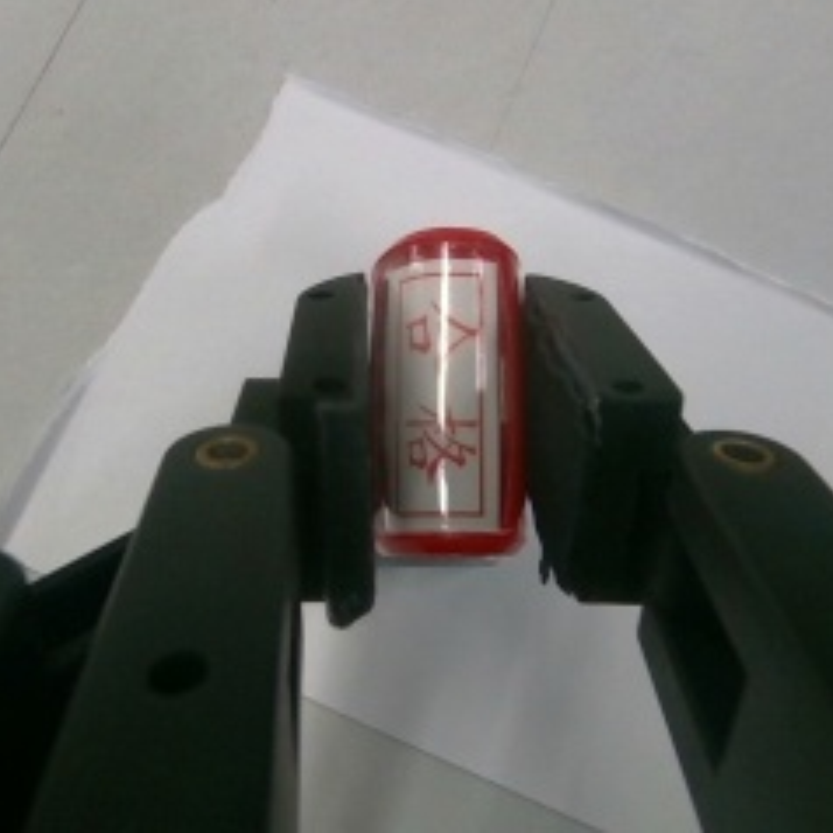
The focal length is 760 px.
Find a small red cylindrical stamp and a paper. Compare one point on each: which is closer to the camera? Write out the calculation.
Small red cylindrical stamp: pixel (446, 278), depth ≈ 10.7 cm
Paper: pixel (491, 670), depth ≈ 13.7 cm
Depths: 10.7 < 13.7
Closer: small red cylindrical stamp
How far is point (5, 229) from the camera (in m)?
0.149
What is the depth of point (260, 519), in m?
0.070
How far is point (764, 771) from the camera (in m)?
0.061
